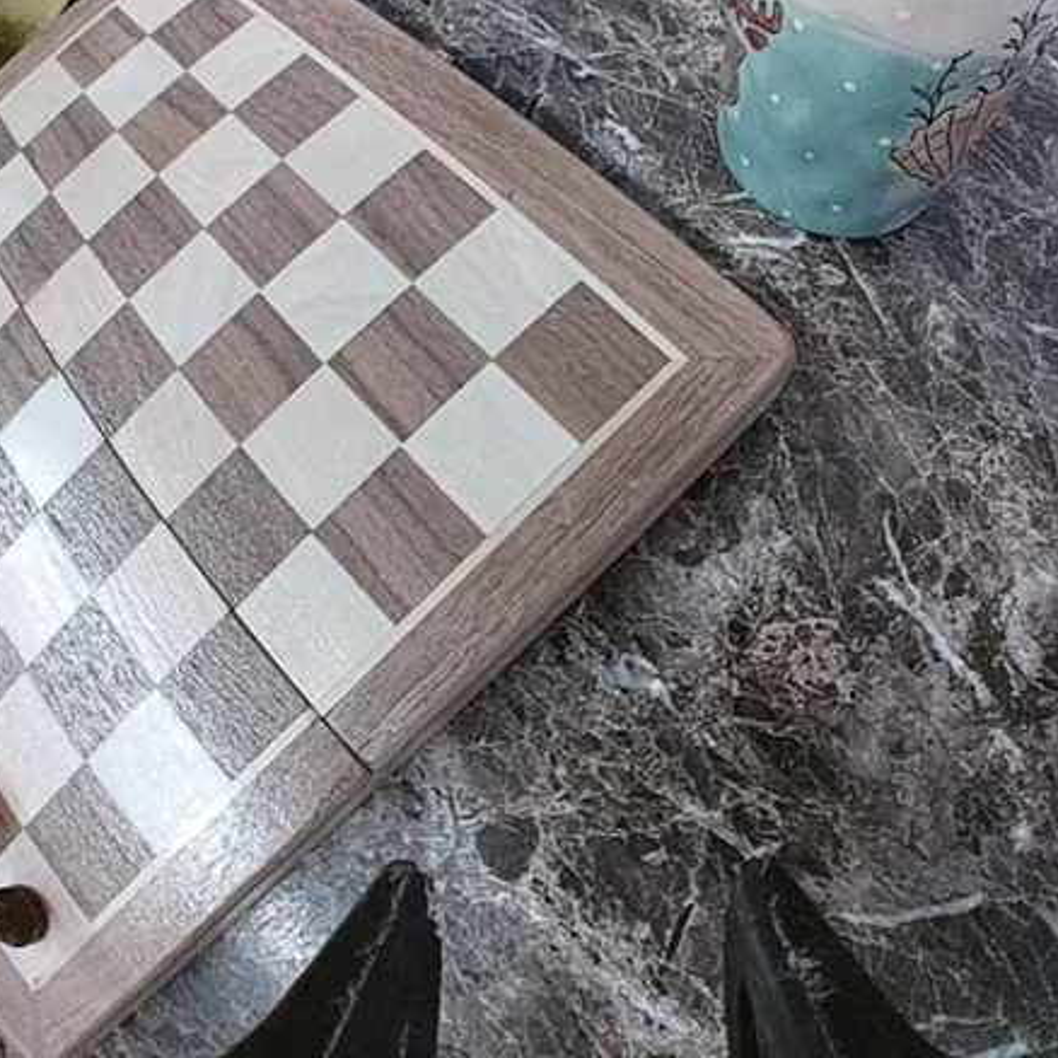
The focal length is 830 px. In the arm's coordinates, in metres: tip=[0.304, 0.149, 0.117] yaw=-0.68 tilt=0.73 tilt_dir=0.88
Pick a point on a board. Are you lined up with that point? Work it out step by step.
Board: at (271, 370)
Spot straight below the gripper: (579, 808)
Gap right in the picture: about -0.077 m
Gap up in the picture: about 0.106 m
Picture right, in the arm's axes = (cos(yaw), sin(yaw)) = (cos(-0.68), sin(-0.68)) = (0.778, -0.629)
Picture up, in the arm's axes = (-sin(yaw), cos(yaw)) = (0.629, 0.778)
Move = gap right * picture right + gap up * picture up = -0.077 * (0.778, -0.629) + 0.106 * (0.629, 0.778) = (0.007, 0.131) m
Goal = tip + move = (0.304, 0.149) + (0.007, 0.131) = (0.311, 0.280) m
Distance to move = sqrt(0.007^2 + 0.131^2) = 0.131 m
Lined up (within 0.02 m)? 0.131 >= 0.02, so no
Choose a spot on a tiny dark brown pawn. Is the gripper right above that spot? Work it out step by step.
Tiny dark brown pawn: at (13, 919)
Spot straight below the gripper: (579, 808)
Gap right in the picture: about -0.142 m
Gap up in the picture: about -0.039 m
Picture right, in the arm's axes = (cos(yaw), sin(yaw)) = (cos(-0.68), sin(-0.68)) = (0.778, -0.629)
Picture up, in the arm's axes = (-sin(yaw), cos(yaw)) = (0.629, 0.778)
Move = gap right * picture right + gap up * picture up = -0.142 * (0.778, -0.629) + (-0.039) * (0.629, 0.778) = (-0.135, 0.059) m
Goal = tip + move = (0.304, 0.149) + (-0.135, 0.059) = (0.169, 0.208) m
Distance to move = sqrt((-0.135)^2 + 0.059^2) = 0.147 m
Lined up (within 0.02 m)? 0.147 >= 0.02, so no
